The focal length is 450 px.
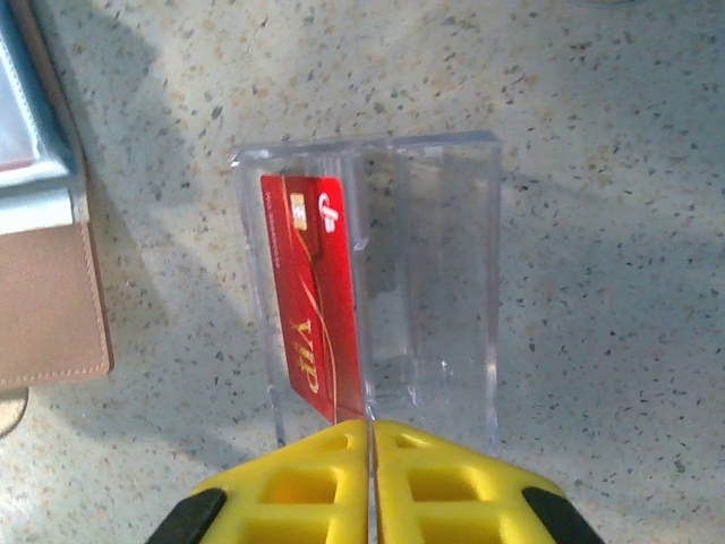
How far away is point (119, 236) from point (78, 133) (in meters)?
0.040

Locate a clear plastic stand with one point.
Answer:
[442, 285]

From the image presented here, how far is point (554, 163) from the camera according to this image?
159 mm

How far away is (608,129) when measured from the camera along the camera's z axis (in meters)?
0.155

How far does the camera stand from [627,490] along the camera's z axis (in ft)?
0.658

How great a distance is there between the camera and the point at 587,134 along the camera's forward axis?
0.156m

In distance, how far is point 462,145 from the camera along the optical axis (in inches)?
6.24

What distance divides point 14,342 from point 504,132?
0.197 meters

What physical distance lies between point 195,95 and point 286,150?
3.8cm

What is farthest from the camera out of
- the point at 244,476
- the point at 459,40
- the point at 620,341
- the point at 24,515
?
the point at 24,515

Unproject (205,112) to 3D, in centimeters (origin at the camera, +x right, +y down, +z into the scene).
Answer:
(-5.7, -5.9, 15.8)

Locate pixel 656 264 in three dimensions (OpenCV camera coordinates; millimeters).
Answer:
(112, -5, 169)

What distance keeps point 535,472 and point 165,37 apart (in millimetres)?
230

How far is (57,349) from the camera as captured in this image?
0.165m

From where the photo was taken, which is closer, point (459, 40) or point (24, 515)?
point (459, 40)

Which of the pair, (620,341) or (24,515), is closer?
(620,341)

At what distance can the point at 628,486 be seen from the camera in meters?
0.200

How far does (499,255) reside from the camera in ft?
0.558
